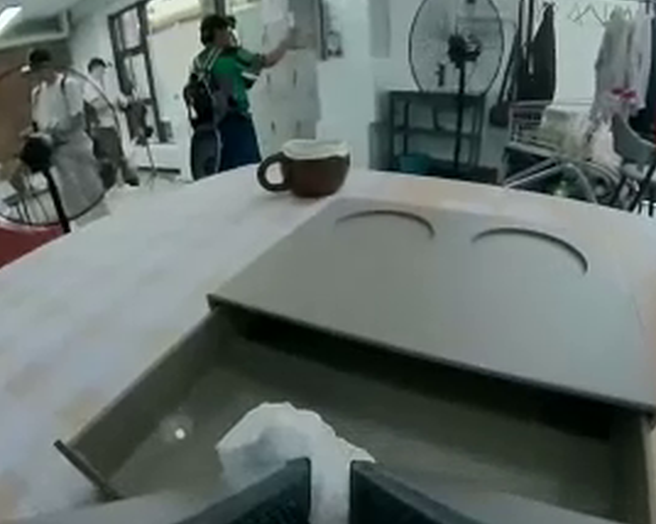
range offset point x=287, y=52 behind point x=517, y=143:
59 centimeters
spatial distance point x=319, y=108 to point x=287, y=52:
62 centimeters
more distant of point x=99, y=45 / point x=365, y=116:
point x=99, y=45
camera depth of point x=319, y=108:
318 centimeters
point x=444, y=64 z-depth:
283 centimeters
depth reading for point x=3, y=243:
171 centimeters
